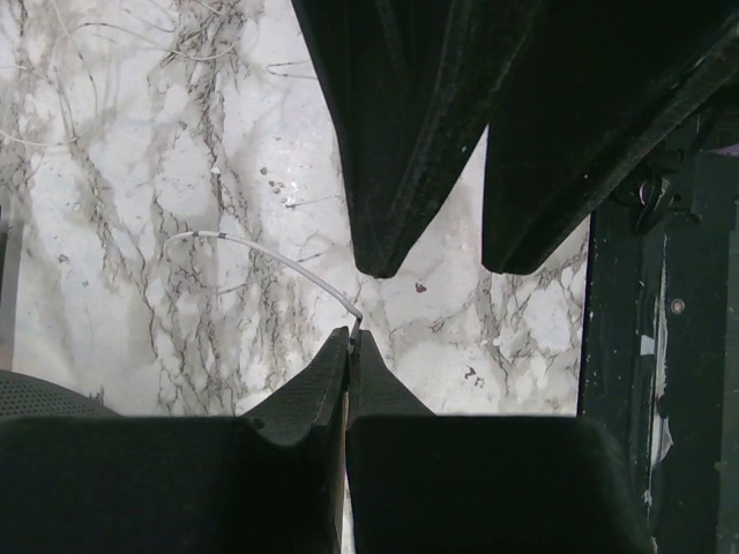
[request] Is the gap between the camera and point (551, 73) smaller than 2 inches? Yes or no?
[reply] no
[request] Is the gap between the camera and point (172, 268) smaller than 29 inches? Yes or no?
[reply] yes
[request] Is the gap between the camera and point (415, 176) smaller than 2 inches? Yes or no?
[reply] no
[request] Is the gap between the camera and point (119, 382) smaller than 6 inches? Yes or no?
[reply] no
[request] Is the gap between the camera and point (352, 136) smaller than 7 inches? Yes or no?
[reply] yes
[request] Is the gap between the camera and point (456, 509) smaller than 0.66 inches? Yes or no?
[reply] no
